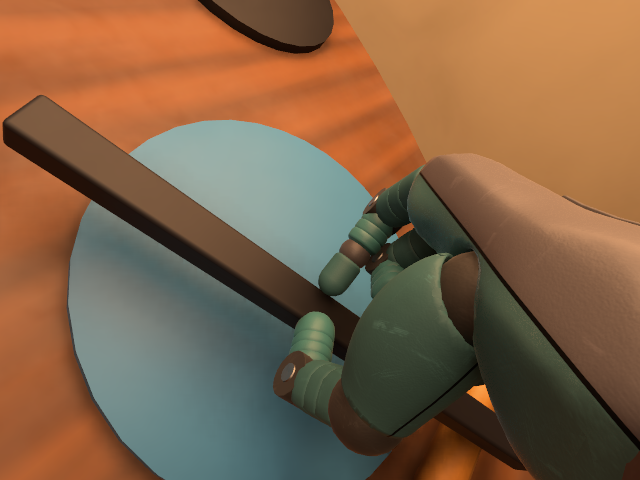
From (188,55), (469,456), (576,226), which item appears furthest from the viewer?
(188,55)

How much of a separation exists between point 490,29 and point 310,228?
1.119 meters

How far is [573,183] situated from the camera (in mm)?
1126

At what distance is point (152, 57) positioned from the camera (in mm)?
220

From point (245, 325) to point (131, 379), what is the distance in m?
0.052

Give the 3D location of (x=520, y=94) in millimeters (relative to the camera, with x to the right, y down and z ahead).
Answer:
(574, -417, 1094)

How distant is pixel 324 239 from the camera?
0.233m

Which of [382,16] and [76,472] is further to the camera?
[382,16]

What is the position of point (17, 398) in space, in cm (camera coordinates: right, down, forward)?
(-10.4, 5.4, 13.1)

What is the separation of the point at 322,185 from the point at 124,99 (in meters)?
0.122

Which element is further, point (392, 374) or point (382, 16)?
point (382, 16)

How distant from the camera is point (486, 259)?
0.075m

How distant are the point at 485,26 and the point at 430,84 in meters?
0.213

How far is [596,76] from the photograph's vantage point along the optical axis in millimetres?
982

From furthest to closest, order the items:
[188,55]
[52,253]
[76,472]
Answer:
[188,55], [52,253], [76,472]

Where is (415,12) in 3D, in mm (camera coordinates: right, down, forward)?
(286, -681, 1143)

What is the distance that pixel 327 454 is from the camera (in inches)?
7.10

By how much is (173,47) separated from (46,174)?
11.6 cm

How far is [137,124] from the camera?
19.8 cm

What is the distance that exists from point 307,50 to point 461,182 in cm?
25.8

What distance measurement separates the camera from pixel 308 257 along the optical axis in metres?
0.220

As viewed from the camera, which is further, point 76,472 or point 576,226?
point 76,472

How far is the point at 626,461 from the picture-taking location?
0.046 meters
